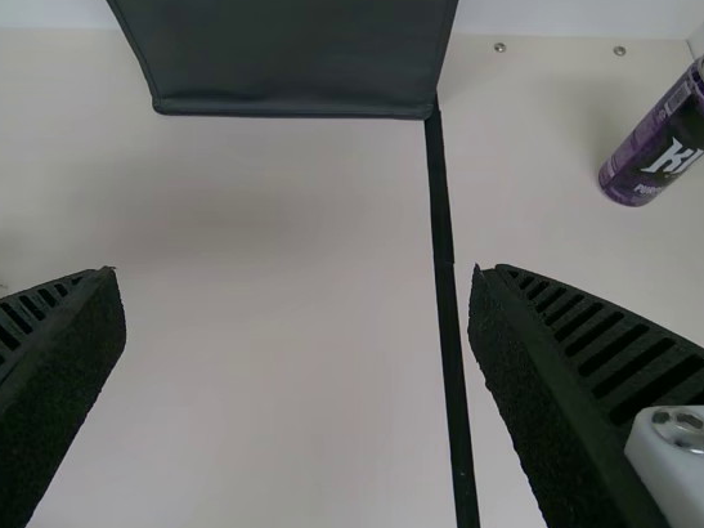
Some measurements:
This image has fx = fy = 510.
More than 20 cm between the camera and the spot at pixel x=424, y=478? Yep
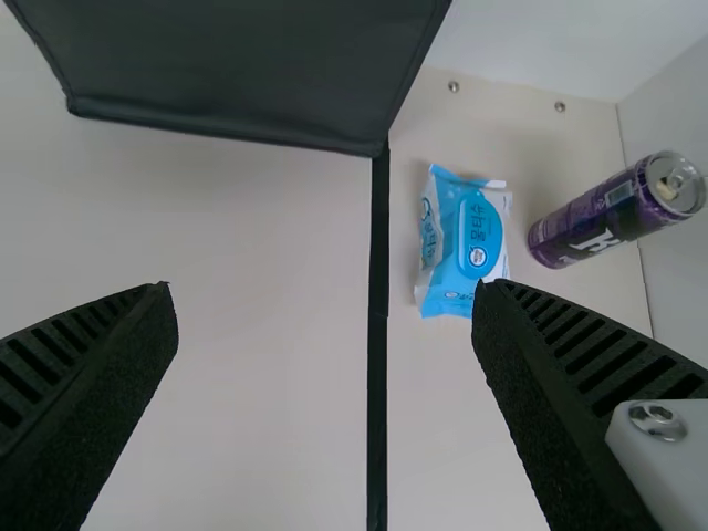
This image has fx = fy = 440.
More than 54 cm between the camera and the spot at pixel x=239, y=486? Nope
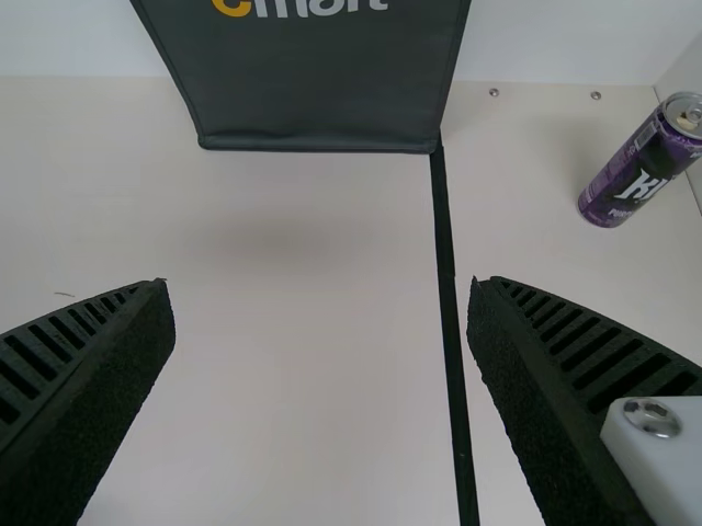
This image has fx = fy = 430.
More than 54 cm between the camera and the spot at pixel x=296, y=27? Nope
